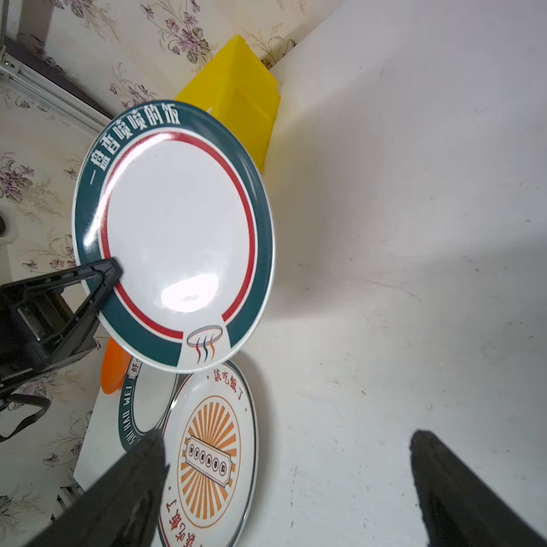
If you kept only the pixel columns with index above width / 2, would the top plate at (171, 209) still be visible?
a. yes b. no
Answer: b
Would pulling the top plate at (171, 209) to the left bring it closer to the centre of the photo?
a. yes b. no
Answer: b
